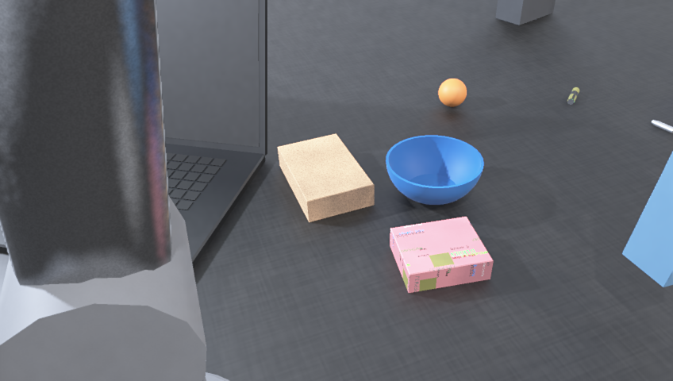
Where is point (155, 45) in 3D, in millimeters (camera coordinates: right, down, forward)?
(-71, -57, 209)

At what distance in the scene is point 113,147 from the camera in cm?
20.5

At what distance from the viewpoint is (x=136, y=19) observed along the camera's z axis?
192mm

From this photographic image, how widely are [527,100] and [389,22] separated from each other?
431 millimetres

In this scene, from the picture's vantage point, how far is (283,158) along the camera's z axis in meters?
0.675

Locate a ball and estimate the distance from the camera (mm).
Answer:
(452,92), 801 mm

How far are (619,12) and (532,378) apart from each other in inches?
38.87

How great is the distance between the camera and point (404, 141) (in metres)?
0.665

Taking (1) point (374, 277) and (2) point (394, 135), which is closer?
(1) point (374, 277)

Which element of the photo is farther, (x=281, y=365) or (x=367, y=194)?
(x=367, y=194)

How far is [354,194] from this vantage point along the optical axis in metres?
0.617

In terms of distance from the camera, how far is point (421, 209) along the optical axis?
62.8 cm

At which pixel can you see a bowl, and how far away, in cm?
(434,168), 67.8 cm

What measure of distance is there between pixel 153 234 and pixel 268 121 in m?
0.591

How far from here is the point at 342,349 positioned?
473 mm

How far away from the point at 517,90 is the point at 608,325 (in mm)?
482

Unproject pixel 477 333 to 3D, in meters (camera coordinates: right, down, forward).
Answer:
(0.127, 0.129, 0.480)

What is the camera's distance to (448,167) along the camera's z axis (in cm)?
67.2
